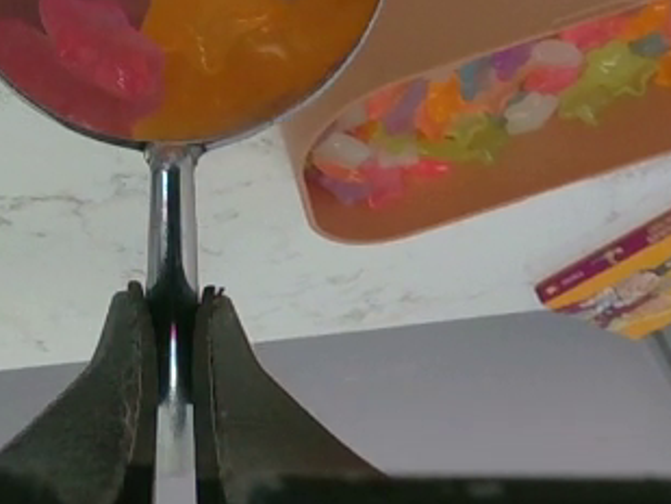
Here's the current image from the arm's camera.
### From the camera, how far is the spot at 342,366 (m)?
0.588m

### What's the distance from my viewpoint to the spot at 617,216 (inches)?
19.6in

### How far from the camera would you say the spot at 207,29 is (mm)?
117mm

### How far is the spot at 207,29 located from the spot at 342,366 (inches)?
19.0in

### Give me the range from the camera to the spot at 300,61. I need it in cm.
12.2cm

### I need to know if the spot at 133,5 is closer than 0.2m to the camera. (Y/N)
Y

